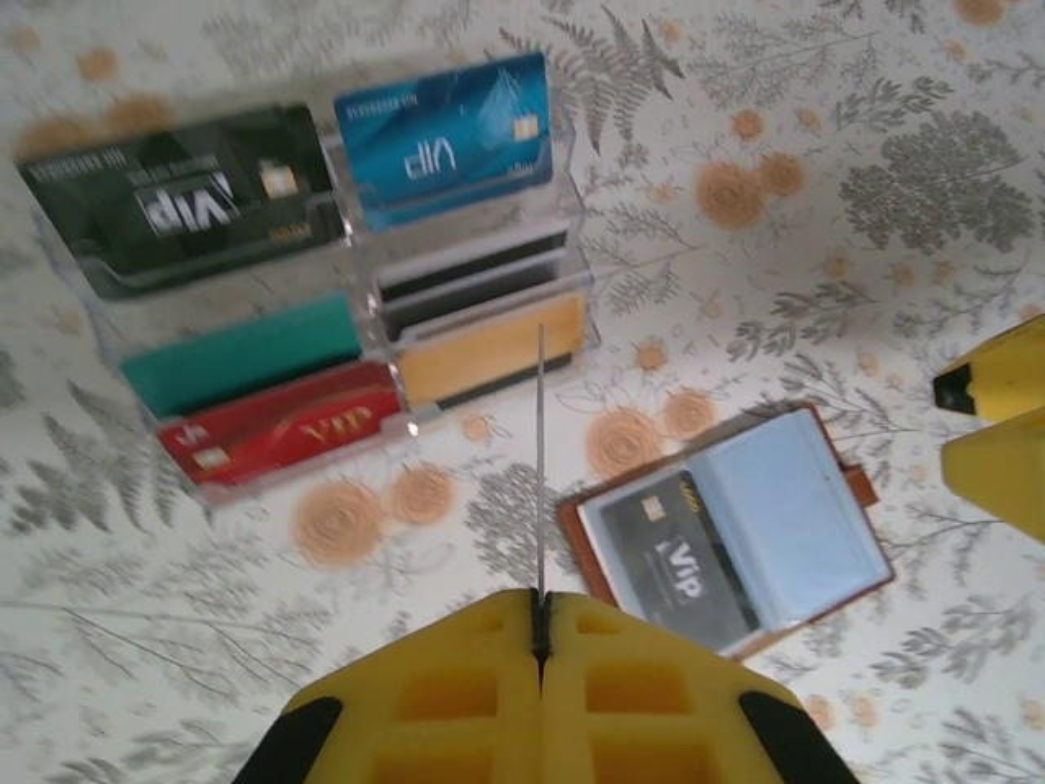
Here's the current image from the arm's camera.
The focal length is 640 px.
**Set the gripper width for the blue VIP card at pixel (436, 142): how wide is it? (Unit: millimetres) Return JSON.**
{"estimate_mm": 51}

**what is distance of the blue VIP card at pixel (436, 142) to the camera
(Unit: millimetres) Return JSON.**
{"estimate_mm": 251}

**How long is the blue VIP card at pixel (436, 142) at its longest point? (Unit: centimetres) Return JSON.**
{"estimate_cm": 8.5}

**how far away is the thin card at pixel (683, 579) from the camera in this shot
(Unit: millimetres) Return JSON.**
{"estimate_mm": 311}

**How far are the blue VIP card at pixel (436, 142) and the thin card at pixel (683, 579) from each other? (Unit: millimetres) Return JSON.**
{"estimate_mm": 228}

